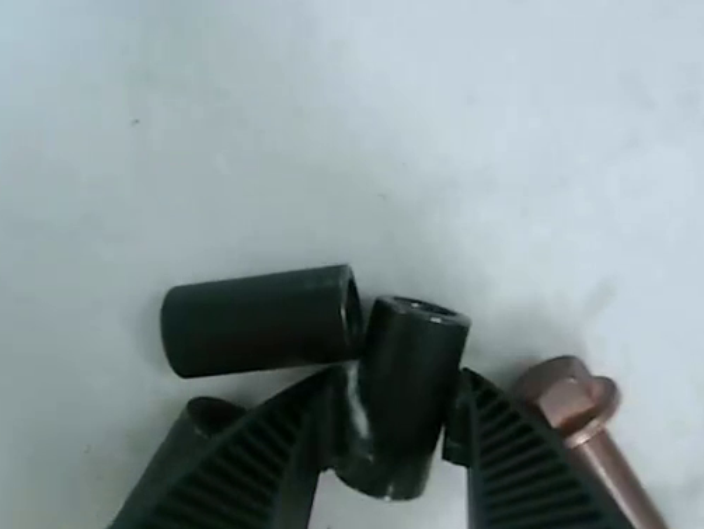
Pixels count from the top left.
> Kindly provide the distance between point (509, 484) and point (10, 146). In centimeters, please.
12.7
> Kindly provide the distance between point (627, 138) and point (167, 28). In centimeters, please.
10.0
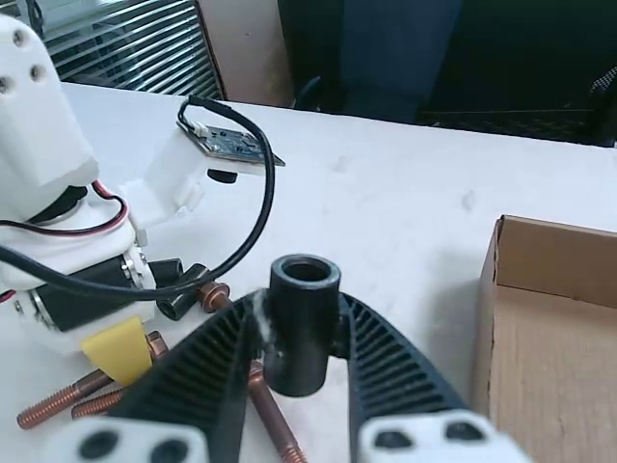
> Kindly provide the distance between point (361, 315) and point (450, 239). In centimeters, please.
23.2
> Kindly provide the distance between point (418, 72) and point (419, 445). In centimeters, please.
58.9
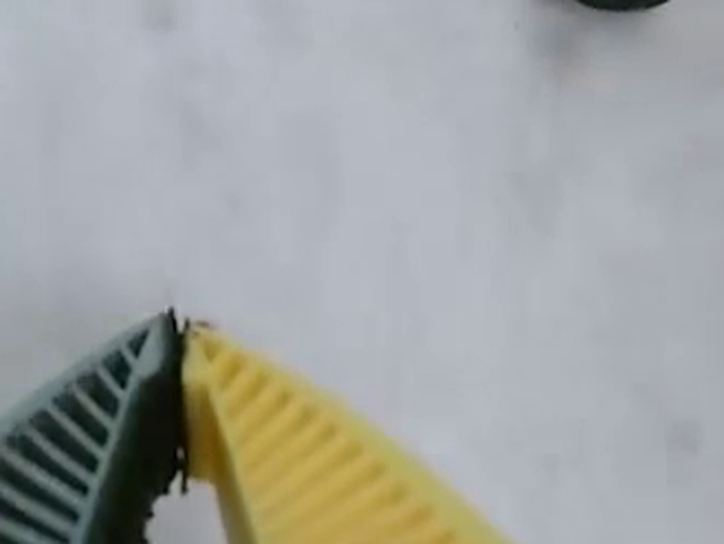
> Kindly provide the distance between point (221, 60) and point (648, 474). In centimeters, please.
10.6
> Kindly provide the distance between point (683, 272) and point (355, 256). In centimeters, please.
5.2
